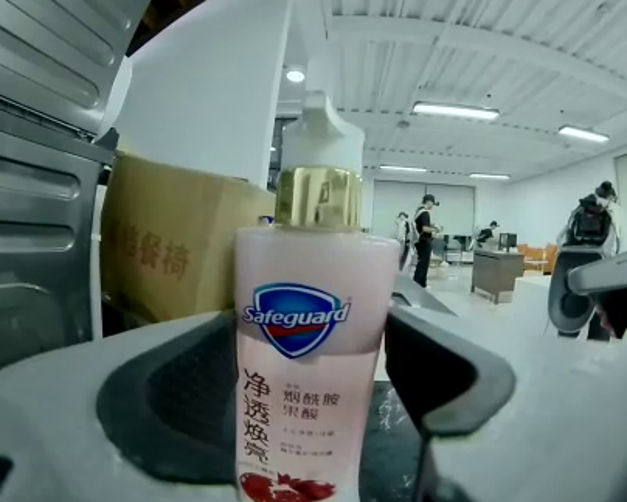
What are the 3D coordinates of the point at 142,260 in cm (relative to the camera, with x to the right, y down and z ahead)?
(-46.1, 4.5, 56.1)

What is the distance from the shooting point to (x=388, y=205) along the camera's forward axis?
5.372 m

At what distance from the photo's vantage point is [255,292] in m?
0.102

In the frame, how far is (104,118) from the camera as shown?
323 millimetres

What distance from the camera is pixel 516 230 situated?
451.1cm

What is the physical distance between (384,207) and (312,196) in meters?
5.638

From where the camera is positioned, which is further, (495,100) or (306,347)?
(495,100)

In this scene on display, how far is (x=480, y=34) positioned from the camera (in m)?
1.266

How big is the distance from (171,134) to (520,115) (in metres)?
4.608

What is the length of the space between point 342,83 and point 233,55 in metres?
2.052

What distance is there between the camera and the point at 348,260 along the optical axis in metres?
0.095

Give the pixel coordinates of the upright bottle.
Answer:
[300,381]

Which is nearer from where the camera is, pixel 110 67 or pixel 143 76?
pixel 110 67

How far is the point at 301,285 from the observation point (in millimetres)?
96

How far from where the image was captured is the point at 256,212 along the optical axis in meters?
0.562

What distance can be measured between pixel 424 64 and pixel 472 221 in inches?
161.45

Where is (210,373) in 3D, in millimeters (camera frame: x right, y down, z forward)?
(-43, 54, 95)

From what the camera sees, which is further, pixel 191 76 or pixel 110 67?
pixel 191 76
